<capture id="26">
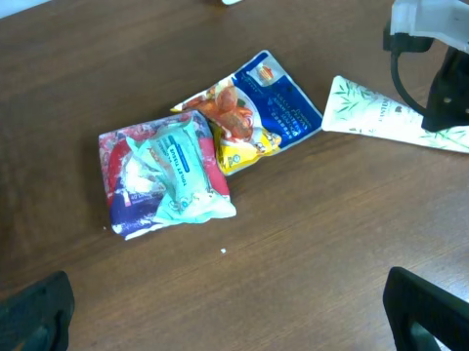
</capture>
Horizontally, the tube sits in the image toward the right.
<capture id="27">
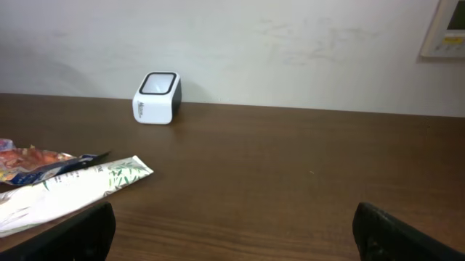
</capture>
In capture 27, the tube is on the left.
